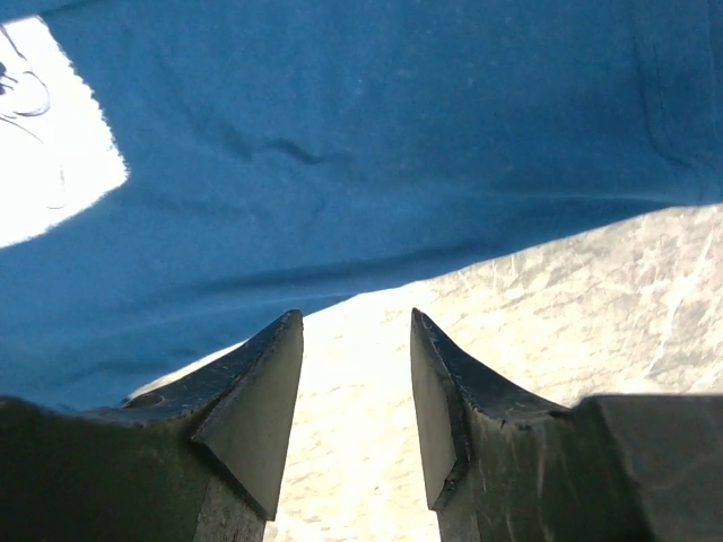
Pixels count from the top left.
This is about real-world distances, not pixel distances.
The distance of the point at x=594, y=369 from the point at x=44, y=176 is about 31.7 centimetres.
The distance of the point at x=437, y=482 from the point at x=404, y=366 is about 17.4 centimetres.
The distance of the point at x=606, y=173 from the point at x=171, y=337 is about 25.2 centimetres.
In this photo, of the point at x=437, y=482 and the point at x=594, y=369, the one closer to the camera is the point at x=437, y=482.
